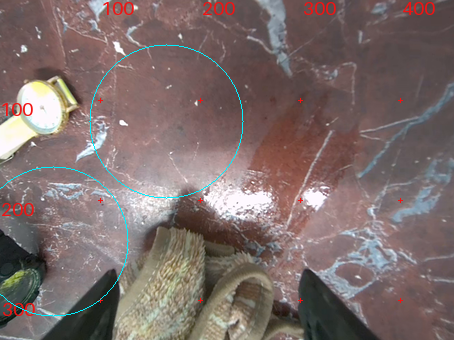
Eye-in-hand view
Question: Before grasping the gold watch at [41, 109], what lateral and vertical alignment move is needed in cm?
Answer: Left by 10.2 centimeters, then up by 4.7 centimeters.

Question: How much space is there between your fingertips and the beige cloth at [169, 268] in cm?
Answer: Around 3.7 centimeters.

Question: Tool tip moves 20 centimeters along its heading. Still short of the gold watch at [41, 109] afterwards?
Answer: No.

